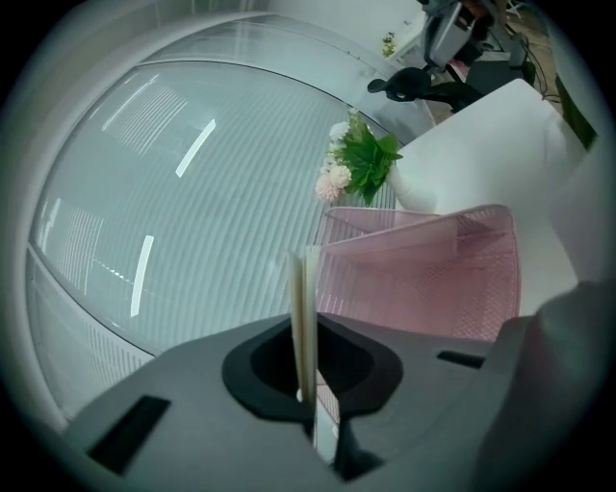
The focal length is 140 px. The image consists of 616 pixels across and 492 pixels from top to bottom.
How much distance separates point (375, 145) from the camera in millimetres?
241

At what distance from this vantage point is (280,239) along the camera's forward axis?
13.93 inches

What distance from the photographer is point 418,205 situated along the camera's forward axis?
12.61 inches

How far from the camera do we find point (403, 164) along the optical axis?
1.602 feet

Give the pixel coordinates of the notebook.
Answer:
(304, 317)

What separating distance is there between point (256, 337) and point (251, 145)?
46.3cm

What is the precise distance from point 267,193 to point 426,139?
0.61 metres

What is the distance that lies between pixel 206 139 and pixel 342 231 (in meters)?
0.47

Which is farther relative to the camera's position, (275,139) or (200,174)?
(275,139)

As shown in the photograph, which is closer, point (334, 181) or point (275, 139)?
point (334, 181)

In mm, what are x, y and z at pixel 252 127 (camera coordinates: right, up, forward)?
(-173, 366, 361)

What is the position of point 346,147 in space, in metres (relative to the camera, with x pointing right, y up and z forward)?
(0.083, 0.218, 0.283)

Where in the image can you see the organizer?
(434, 274)

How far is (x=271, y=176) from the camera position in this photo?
36.4 cm

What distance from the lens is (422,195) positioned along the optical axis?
1.015 feet

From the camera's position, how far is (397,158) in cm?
24.3

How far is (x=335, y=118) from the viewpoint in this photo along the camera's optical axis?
467 mm

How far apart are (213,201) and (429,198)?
0.56 meters
